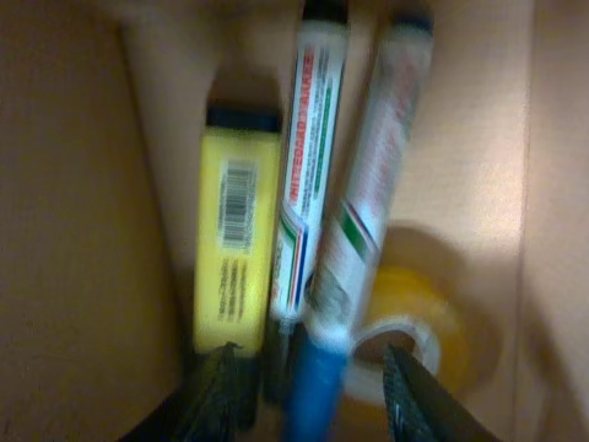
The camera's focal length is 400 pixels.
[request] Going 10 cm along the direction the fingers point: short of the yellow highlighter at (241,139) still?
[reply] no
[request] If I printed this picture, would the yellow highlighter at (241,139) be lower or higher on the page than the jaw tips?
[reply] higher
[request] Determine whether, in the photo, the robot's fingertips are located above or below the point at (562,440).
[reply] above
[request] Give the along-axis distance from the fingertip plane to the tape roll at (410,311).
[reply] about 4.0 cm
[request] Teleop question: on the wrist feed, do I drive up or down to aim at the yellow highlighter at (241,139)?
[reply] up
